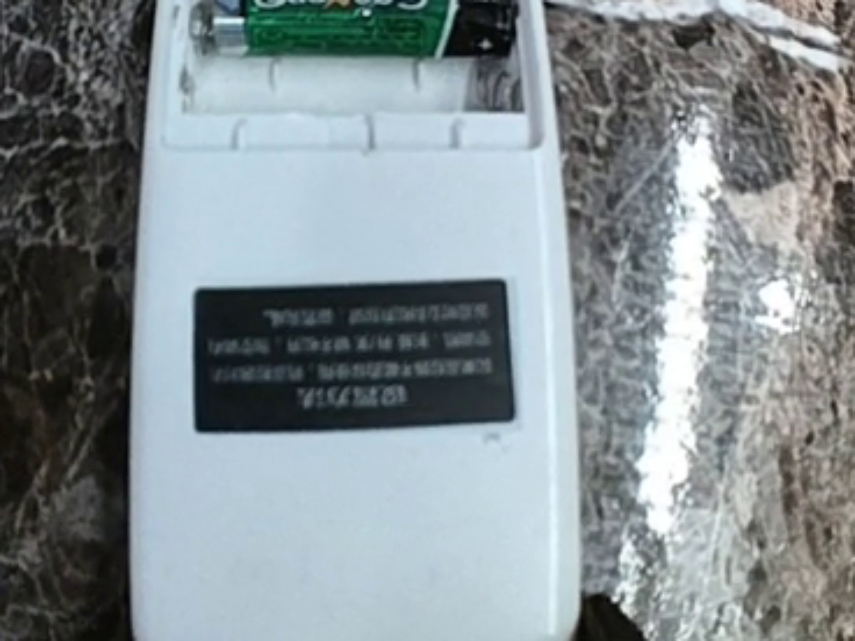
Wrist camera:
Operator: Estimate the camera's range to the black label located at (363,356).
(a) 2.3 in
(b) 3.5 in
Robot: (b)
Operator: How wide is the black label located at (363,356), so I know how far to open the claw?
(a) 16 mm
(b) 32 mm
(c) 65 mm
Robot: (a)
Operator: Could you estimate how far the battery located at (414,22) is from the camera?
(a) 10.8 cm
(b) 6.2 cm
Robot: (a)
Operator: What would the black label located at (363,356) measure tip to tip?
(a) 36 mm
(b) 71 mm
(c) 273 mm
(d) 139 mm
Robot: (a)
